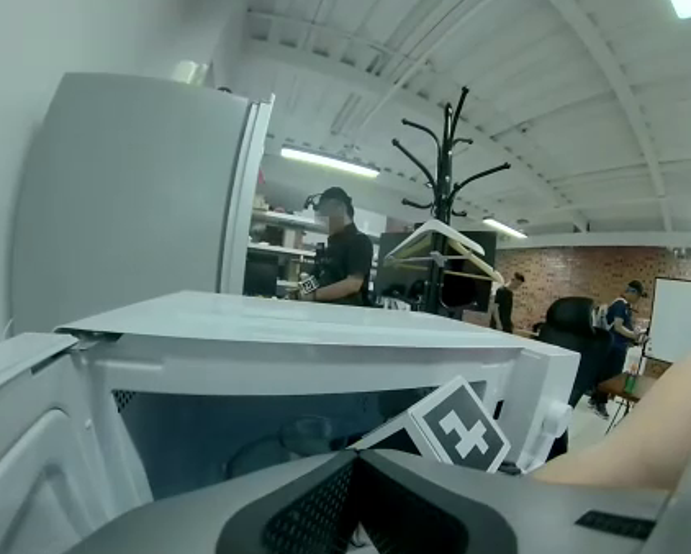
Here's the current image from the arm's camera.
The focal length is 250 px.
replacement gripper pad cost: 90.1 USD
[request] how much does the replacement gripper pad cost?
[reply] The replacement gripper pad costs 90.1 USD.
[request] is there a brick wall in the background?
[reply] Yes, there's a brick wall at the back of the room on the right.
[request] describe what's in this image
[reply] A wrist or gripper camera looks into an open white microwave in a workshop-like room, with a coat rack and a few people in the background.
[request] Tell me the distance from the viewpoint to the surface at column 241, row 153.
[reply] 54.8 centimetres
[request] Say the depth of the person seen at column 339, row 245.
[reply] 149.4 centimetres
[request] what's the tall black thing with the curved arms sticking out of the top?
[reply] It's a coat rack.
